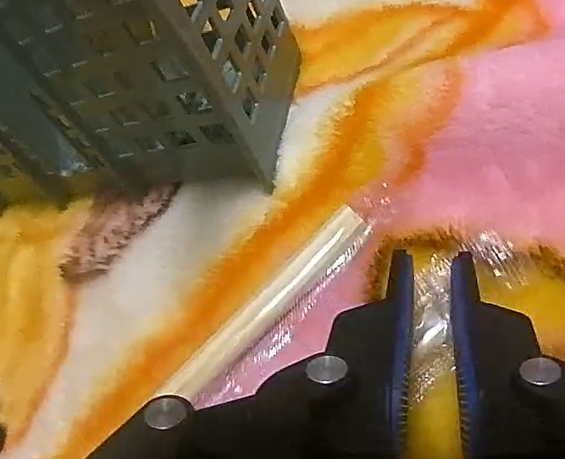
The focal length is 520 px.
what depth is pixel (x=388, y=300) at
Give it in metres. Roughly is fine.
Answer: about 0.11 meters
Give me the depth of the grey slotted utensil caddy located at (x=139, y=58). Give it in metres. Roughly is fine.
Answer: about 0.13 meters
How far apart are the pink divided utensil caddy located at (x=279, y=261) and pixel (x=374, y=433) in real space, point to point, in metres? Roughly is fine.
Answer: can't see any pink divided utensil caddy
